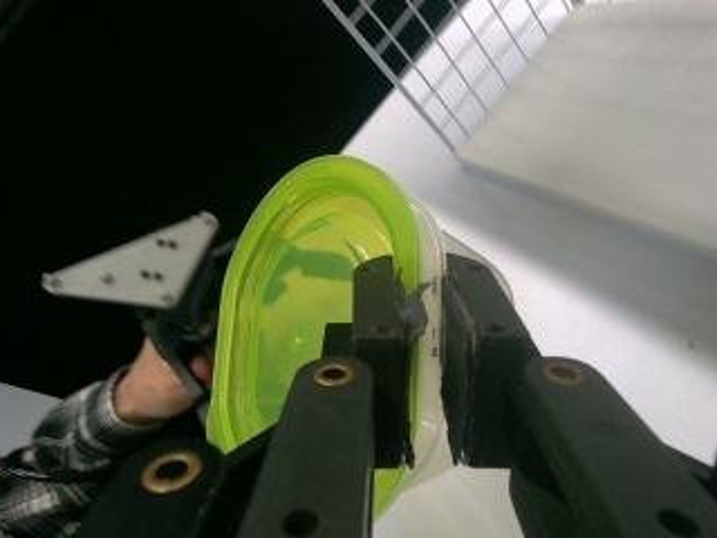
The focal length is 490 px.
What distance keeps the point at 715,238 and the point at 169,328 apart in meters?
0.290

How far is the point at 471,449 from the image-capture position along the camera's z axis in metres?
0.082

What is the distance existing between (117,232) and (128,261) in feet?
3.059

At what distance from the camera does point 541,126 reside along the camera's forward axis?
328 mm

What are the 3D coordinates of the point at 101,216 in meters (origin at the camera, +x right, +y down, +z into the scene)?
(-0.560, -0.116, 1.082)

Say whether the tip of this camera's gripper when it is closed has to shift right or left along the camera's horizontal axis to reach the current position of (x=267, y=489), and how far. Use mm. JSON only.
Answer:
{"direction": "left", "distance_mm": 23}

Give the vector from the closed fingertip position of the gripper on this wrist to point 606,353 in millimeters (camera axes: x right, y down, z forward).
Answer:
(110, 35, 125)

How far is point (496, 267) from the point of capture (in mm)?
311

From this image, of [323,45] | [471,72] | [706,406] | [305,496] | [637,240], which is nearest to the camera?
[305,496]

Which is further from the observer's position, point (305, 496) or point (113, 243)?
point (113, 243)

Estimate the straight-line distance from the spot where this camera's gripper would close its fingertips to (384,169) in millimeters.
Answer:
374

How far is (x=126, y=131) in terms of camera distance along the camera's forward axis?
1015 mm

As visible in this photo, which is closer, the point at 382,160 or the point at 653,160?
the point at 653,160

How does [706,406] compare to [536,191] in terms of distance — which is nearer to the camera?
[706,406]

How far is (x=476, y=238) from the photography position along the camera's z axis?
33.9 cm

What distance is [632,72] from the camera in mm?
295

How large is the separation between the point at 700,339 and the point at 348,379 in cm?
20.6

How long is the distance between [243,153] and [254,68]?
18.4 centimetres

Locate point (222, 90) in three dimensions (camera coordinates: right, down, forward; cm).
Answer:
(-28.4, -37.5, 103.1)

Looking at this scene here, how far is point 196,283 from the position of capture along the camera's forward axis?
0.294 m

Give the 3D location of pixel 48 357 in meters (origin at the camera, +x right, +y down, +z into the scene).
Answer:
(-0.760, 0.217, 1.216)

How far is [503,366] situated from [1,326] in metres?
1.352

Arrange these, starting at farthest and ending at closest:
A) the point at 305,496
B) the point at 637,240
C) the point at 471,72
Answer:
1. the point at 471,72
2. the point at 637,240
3. the point at 305,496

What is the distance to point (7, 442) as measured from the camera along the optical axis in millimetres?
1148

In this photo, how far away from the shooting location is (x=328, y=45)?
104.5 cm

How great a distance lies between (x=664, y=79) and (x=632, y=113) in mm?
26

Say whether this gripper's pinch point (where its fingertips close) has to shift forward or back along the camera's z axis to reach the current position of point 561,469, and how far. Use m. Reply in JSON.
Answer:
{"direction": "back", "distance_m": 0.055}
